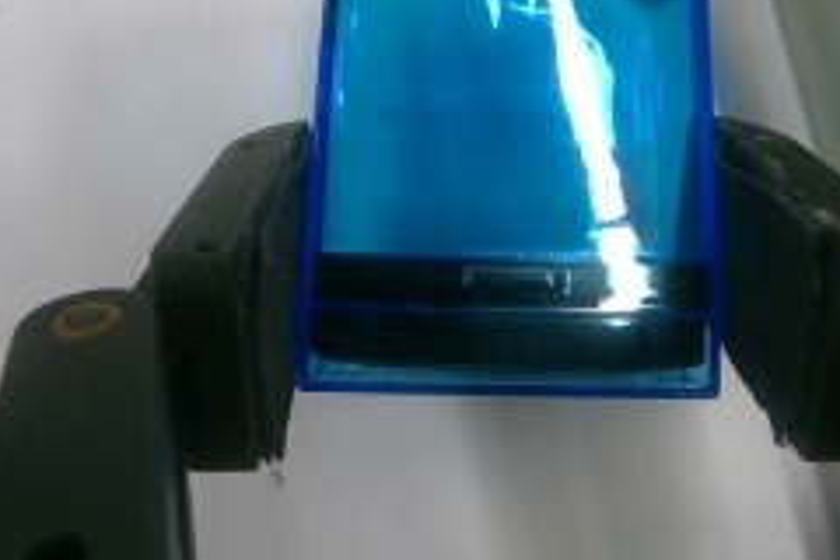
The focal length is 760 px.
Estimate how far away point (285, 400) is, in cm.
8.4
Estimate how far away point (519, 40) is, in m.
0.089
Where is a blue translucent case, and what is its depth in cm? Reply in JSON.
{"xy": [512, 215], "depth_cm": 8.8}
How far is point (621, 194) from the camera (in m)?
0.088
